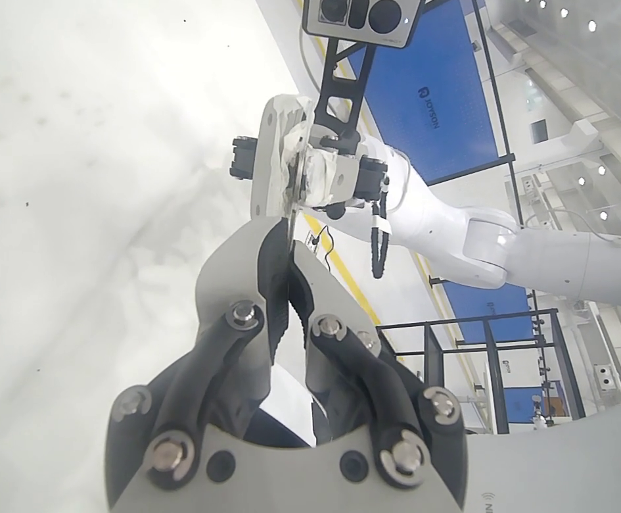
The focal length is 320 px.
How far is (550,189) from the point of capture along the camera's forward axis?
525.6 cm

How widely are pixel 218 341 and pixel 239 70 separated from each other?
1.458 ft

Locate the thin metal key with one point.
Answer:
(292, 229)

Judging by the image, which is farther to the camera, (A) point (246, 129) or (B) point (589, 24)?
(B) point (589, 24)

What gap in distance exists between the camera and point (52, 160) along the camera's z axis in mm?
198

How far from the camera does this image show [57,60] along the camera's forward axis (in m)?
0.21

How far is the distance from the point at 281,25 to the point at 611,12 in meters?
4.78

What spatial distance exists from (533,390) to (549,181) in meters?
3.71

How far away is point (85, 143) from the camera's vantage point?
219 mm

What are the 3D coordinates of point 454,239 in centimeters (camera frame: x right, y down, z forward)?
(16.5, -2.0, 36.8)

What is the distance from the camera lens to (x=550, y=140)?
512.8 cm

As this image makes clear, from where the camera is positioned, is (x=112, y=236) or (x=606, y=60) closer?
(x=112, y=236)

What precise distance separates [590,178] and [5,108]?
22.262 ft

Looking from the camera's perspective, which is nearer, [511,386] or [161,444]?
[161,444]

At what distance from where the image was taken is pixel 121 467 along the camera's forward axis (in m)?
0.06

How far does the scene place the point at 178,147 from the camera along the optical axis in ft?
0.99

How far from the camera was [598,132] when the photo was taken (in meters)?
4.68

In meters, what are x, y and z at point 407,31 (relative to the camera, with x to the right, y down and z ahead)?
(0.057, -0.131, 0.179)
